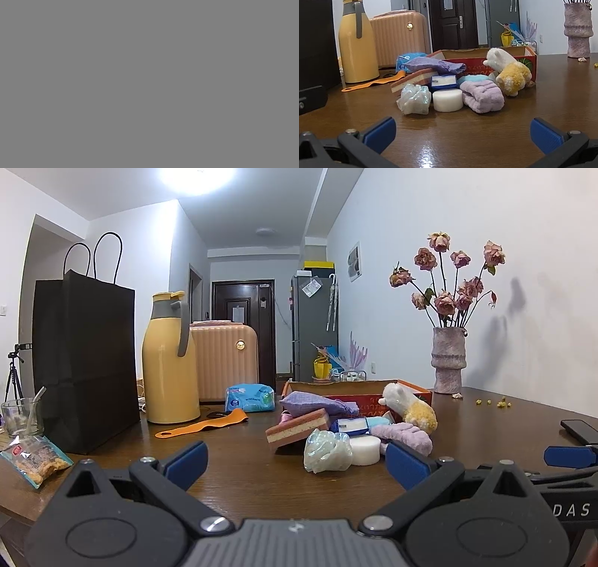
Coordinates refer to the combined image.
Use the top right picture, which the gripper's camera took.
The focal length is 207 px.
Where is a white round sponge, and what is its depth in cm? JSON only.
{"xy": [448, 99], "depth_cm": 38.7}
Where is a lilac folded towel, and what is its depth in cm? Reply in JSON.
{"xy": [483, 95], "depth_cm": 36.1}
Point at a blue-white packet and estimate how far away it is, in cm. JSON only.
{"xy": [444, 82], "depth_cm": 42.5}
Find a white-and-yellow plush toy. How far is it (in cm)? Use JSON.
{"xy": [509, 71], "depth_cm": 43.8}
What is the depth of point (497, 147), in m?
0.261
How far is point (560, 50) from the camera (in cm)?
159.0
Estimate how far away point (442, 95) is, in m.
0.393
